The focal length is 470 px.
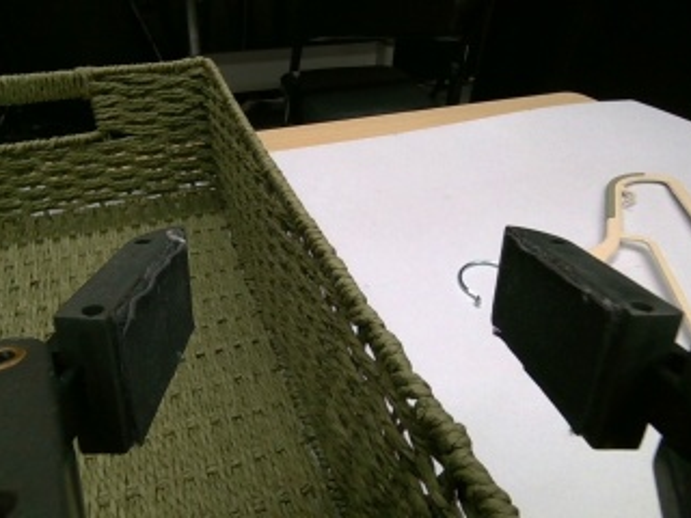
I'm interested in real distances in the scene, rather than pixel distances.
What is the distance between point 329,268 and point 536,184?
377mm

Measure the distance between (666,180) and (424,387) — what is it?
0.490 m

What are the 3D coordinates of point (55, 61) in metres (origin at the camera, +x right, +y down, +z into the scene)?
(-1.102, -0.750, 1.700)

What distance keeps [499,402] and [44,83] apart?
0.367 m

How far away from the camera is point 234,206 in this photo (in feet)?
1.085

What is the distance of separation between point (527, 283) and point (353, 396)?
0.304ft

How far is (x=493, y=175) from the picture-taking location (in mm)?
491

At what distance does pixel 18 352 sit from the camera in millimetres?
65

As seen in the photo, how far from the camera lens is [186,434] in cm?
23.2

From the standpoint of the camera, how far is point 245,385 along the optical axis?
25.8 cm

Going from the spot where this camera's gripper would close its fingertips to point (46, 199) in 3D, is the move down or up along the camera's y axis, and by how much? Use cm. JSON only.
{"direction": "up", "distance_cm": 4.4}

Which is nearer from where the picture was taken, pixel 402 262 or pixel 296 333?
pixel 296 333

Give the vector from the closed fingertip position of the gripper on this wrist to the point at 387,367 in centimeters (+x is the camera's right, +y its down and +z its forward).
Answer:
(1.4, 3.6, 2.9)

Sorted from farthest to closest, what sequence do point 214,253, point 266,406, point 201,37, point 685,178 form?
point 201,37
point 685,178
point 214,253
point 266,406

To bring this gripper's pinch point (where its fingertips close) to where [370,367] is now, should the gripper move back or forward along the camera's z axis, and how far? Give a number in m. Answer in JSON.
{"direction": "forward", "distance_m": 0.041}

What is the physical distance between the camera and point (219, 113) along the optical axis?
12.72 inches

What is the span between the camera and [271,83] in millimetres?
1736

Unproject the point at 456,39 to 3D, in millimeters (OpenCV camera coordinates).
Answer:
(304, -602, 1306)

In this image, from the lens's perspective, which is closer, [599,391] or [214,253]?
[599,391]

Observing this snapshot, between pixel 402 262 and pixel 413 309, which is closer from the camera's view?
pixel 413 309

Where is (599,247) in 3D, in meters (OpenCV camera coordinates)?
(0.208, -0.010, 0.397)

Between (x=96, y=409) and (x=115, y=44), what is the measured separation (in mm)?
1979

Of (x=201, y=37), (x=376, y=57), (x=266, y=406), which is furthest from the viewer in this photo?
(x=376, y=57)

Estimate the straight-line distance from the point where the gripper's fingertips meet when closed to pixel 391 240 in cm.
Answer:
28.4

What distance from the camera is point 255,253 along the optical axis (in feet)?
0.936

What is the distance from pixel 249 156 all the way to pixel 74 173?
0.197 meters

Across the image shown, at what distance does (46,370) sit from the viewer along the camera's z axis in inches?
2.45
